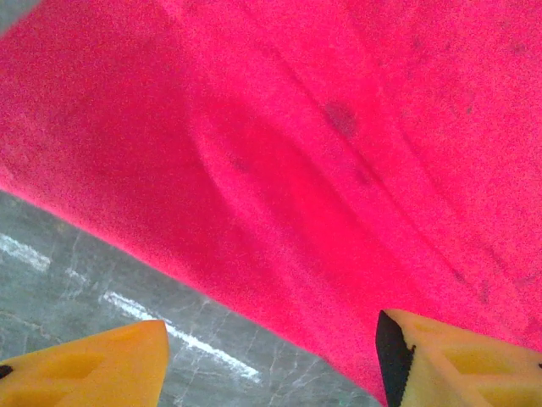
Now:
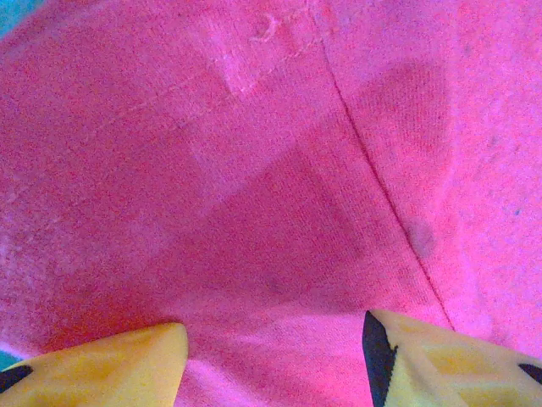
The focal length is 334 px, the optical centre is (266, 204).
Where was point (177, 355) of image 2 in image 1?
moved
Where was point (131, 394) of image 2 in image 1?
on the gripper
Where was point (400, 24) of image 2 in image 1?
out of view
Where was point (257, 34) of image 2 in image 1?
out of view
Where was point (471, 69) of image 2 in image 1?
out of view
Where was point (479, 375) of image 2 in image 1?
on the gripper
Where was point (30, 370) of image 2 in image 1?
on the gripper
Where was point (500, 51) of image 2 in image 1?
out of view
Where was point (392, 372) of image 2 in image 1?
on the gripper
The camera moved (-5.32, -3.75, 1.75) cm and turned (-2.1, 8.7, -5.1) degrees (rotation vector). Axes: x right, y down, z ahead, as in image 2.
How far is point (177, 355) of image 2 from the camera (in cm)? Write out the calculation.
Match in image 1: it moved, so can't triangulate
Depth by eye ≈ 9.0 cm
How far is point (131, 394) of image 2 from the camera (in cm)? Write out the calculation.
Match in image 1: it moves with the camera, so can't triangulate
Depth by eye ≈ 6.3 cm
